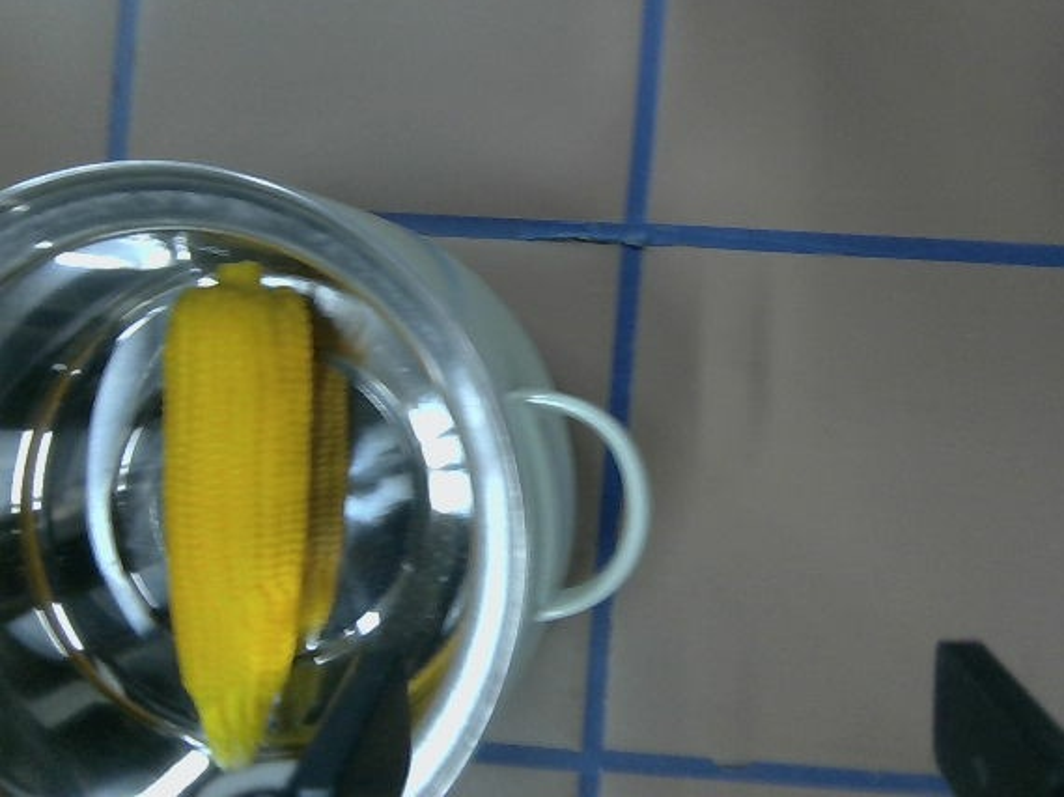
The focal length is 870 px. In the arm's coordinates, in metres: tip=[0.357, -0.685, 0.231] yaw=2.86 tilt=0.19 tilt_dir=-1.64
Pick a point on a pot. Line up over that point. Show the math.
Pot: at (413, 568)
Spot straight below the gripper: (655, 520)
Error right in the image: about -0.094 m
Error up in the image: about -0.010 m
Image right, in the arm's axes = (cos(yaw), sin(yaw)) = (cos(2.86), sin(2.86)) = (-0.961, 0.278)
Image up, in the arm's axes = (-sin(yaw), cos(yaw)) = (-0.278, -0.961)
Move = error right * image right + error up * image up = -0.094 * (-0.961, 0.278) + (-0.010) * (-0.278, -0.961) = (0.093, -0.017) m
Target = tip + move = (0.357, -0.685) + (0.093, -0.017) = (0.450, -0.702) m
Length of the move = sqrt(0.093^2 + (-0.017)^2) = 0.095 m
Lined up before moving (within 0.02 m)? 0.095 >= 0.02, so no
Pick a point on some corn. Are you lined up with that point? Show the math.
Corn: at (251, 404)
Spot straight below the gripper: (655, 520)
Error right in the image: about -0.140 m
Error up in the image: about 0.053 m
Image right, in the arm's axes = (cos(yaw), sin(yaw)) = (cos(2.86), sin(2.86)) = (-0.961, 0.278)
Image up, in the arm's axes = (-sin(yaw), cos(yaw)) = (-0.278, -0.961)
Move = error right * image right + error up * image up = -0.140 * (-0.961, 0.278) + 0.053 * (-0.278, -0.961) = (0.120, -0.090) m
Target = tip + move = (0.357, -0.685) + (0.120, -0.090) = (0.477, -0.775) m
Length of the move = sqrt(0.120^2 + (-0.090)^2) = 0.150 m
Lined up (within 0.02 m)? 0.150 >= 0.02, so no
